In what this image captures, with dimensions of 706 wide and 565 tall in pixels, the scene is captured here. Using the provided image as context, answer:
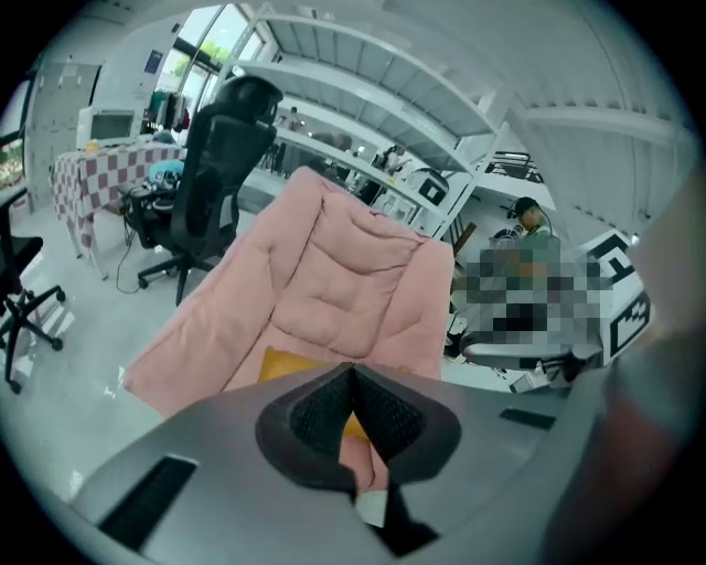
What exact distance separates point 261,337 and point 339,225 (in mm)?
415

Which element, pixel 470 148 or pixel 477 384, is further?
pixel 477 384

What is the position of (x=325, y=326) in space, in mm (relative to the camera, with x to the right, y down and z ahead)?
(-80, 146, 539)

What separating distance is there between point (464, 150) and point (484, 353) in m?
1.917

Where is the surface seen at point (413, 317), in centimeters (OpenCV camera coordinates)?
(19.5, 10.8, 49.1)

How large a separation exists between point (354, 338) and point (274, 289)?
11.83 inches

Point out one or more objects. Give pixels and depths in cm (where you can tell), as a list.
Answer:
- pink chair (353, 266): 56.8 cm
- cushion (289, 363)

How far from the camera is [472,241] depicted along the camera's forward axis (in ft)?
12.749

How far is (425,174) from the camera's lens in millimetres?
1068

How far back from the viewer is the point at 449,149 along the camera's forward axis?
838mm

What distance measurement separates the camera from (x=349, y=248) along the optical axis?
54.3cm

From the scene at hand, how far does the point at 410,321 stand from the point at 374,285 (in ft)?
0.572

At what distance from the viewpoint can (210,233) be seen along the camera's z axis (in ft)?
2.036

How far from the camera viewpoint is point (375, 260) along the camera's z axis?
55.5cm

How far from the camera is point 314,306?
54.3 centimetres

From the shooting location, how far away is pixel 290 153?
142.1 cm

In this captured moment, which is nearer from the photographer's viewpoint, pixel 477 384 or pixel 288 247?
pixel 288 247

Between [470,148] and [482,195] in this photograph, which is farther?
[482,195]
